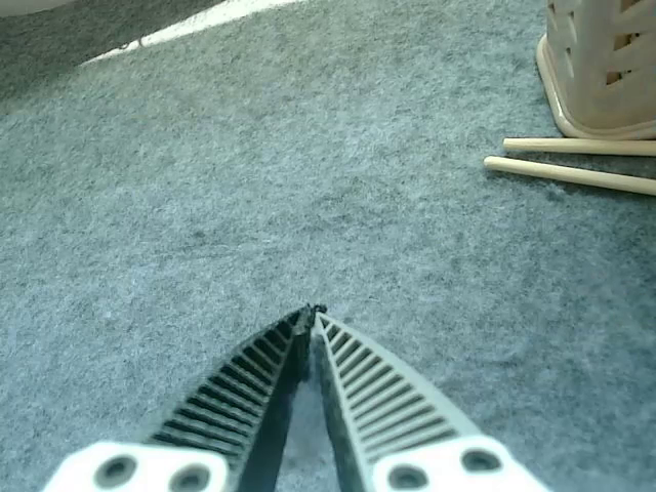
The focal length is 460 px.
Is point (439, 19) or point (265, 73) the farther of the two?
point (265, 73)

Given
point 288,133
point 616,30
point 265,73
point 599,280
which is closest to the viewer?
point 616,30

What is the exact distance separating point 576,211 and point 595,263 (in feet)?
0.073

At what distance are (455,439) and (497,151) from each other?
6.07 inches

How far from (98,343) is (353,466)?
195 millimetres

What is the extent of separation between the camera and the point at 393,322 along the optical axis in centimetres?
18.1

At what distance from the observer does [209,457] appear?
2.77 inches

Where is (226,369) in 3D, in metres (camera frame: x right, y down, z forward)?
(-0.022, 0.027, 0.101)

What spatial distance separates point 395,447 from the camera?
0.244 ft

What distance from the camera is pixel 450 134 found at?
214mm

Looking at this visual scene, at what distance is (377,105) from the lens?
238 mm

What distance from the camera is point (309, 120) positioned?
251 millimetres

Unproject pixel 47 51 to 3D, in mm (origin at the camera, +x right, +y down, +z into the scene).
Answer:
(-247, -172, 408)

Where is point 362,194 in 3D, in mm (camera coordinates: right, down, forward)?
(16, -24, 215)

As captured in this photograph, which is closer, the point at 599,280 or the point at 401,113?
the point at 599,280

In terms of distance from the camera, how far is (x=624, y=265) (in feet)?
0.530

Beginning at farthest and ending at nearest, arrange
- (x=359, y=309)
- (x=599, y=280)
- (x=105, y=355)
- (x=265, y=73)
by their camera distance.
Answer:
(x=265, y=73), (x=105, y=355), (x=359, y=309), (x=599, y=280)

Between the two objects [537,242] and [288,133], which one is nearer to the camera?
[537,242]

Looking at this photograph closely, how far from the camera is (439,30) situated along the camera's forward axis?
0.816 ft

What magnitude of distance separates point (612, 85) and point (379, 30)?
142 mm

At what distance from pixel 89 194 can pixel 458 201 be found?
0.226 metres

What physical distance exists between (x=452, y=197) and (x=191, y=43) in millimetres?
236

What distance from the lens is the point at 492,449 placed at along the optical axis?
0.070 meters
